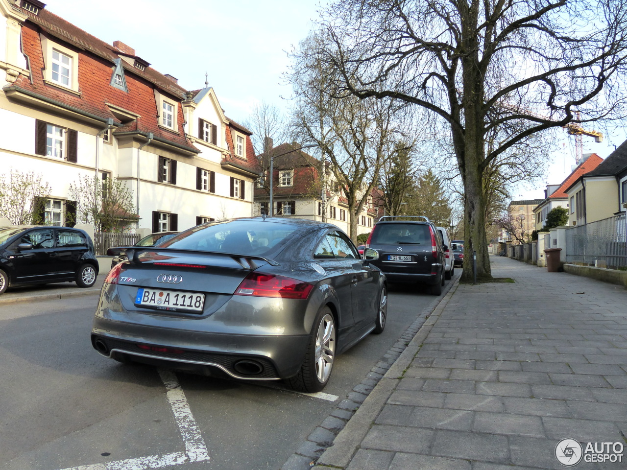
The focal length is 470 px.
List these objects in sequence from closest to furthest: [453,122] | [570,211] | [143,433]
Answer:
[143,433], [453,122], [570,211]

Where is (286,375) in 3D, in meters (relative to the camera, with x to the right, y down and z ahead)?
(-0.21, 1.09, 3.67)

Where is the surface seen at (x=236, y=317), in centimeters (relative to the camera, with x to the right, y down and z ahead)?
(-58, 62, 352)

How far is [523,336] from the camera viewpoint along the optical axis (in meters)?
6.39

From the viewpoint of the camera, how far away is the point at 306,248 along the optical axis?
4449 mm

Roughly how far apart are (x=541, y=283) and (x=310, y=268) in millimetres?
13498

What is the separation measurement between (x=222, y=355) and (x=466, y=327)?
191 inches

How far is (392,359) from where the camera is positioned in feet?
18.2

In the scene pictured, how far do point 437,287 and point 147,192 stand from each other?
1881cm

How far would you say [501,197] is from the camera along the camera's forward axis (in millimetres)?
43969

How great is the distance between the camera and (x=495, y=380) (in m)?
4.38

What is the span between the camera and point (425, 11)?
1282 cm

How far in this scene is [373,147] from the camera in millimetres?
32875

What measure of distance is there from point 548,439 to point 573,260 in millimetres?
21391

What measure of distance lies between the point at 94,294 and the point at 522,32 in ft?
44.6

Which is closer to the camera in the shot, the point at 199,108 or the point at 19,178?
the point at 19,178

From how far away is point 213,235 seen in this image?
179 inches

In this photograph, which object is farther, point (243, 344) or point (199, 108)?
point (199, 108)

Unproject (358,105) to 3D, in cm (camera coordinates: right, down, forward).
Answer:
(163, -470, 1709)

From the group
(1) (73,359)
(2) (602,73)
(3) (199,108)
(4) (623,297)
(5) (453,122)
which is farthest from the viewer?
(3) (199,108)

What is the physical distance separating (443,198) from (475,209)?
34.4m

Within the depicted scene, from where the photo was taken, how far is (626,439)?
296 centimetres
